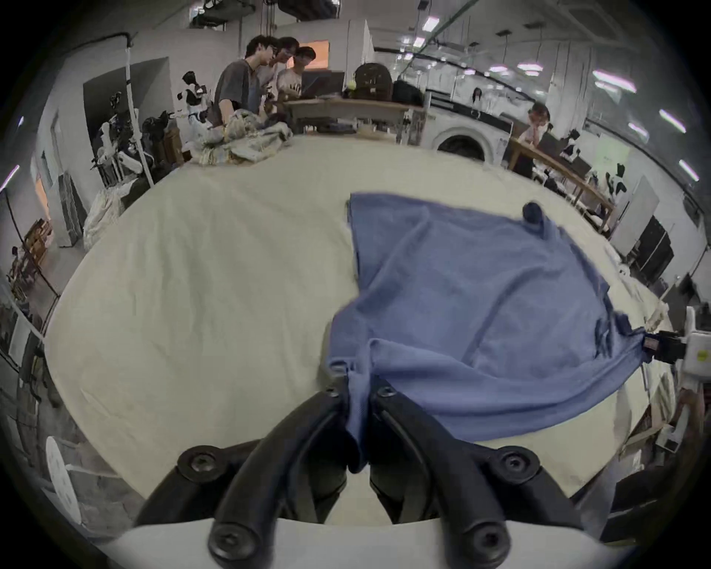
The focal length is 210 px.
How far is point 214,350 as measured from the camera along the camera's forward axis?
0.176 metres

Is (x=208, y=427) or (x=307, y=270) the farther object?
(x=307, y=270)

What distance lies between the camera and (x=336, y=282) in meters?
0.242

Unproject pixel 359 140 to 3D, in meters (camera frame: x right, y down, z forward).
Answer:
(0.013, -0.580, 0.721)

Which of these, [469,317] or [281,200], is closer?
[469,317]

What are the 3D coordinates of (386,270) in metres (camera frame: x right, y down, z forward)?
(0.035, -0.017, 0.239)

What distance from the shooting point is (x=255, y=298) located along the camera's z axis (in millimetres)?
218

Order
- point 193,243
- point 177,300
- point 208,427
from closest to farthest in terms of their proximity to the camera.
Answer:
1. point 208,427
2. point 177,300
3. point 193,243

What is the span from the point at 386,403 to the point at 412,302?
160 millimetres

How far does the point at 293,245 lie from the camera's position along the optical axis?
27.4cm

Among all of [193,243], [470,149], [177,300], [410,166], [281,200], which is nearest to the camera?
[177,300]

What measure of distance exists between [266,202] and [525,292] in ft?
1.491

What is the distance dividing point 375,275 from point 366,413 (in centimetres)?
17.1

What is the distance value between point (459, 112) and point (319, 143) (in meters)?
0.903

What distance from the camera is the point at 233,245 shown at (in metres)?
0.267

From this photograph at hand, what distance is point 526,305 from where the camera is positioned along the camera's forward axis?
233 millimetres

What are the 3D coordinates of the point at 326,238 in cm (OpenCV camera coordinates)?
(-4.1, -6.5, 28.8)

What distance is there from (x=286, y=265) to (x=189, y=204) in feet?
1.055

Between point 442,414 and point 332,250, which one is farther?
point 332,250

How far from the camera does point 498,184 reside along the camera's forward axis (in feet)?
1.857

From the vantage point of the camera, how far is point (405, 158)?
598 millimetres

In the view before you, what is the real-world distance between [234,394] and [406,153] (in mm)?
800

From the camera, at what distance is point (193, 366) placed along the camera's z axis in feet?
0.533
